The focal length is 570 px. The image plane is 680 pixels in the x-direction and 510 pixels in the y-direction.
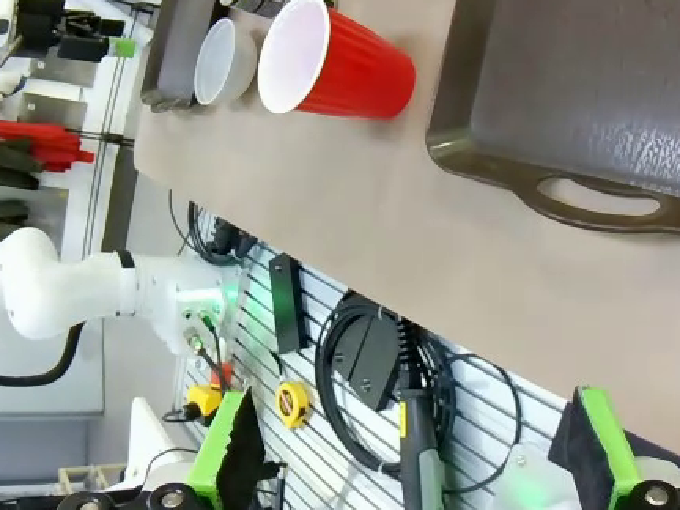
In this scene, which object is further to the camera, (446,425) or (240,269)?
(240,269)

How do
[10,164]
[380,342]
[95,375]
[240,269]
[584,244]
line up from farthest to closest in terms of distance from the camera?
[95,375] > [10,164] > [240,269] > [380,342] > [584,244]

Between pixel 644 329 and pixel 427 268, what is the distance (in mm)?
187

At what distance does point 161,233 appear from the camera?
3.540 m

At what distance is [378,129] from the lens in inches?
19.93

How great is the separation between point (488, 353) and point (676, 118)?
208 mm

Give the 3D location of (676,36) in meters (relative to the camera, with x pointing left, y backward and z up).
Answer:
(-0.200, -0.285, 0.132)

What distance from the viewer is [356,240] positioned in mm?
523

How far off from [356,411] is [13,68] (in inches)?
145.87

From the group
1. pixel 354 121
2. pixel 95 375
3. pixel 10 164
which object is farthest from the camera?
pixel 95 375

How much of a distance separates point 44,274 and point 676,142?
2.846ft

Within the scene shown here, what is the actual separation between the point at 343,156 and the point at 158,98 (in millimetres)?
546

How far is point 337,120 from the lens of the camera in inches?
21.89

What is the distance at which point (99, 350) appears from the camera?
179.59 inches

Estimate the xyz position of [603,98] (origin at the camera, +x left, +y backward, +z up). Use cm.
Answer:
(-16.6, -32.7, 10.0)

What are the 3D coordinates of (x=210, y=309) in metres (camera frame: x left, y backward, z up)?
(0.233, -1.004, -0.097)

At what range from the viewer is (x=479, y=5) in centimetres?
39.9

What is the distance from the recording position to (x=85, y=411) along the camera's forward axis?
4.694 meters

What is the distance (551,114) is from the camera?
359 mm

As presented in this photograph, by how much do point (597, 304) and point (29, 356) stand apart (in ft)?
15.316

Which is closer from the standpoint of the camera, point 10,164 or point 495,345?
point 495,345

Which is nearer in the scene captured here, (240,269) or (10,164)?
(240,269)

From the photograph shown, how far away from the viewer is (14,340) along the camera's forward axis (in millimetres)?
3972
